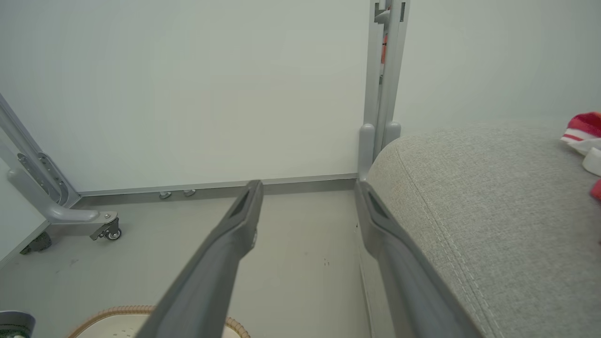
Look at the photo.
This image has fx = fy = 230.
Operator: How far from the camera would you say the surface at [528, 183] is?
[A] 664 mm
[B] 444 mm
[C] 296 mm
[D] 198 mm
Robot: [D] 198 mm
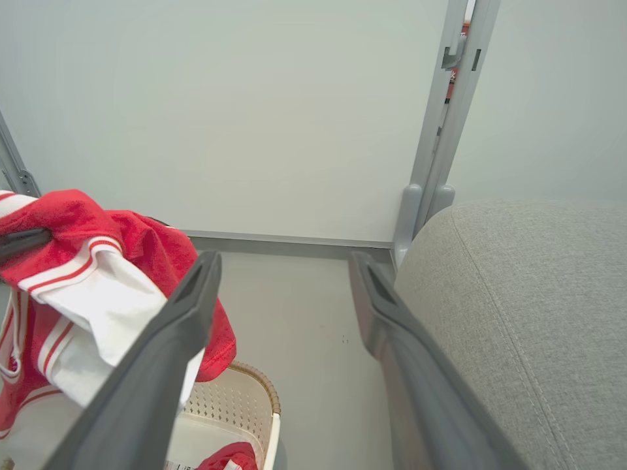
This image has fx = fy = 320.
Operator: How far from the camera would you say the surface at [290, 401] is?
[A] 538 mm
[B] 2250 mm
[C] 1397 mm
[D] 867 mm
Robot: [A] 538 mm
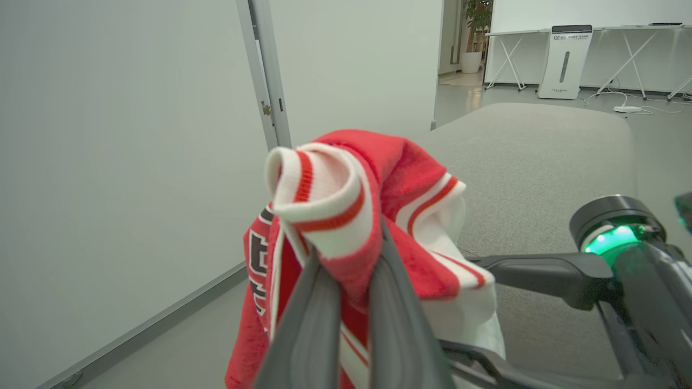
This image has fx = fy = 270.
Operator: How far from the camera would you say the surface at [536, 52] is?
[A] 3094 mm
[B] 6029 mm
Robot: [A] 3094 mm
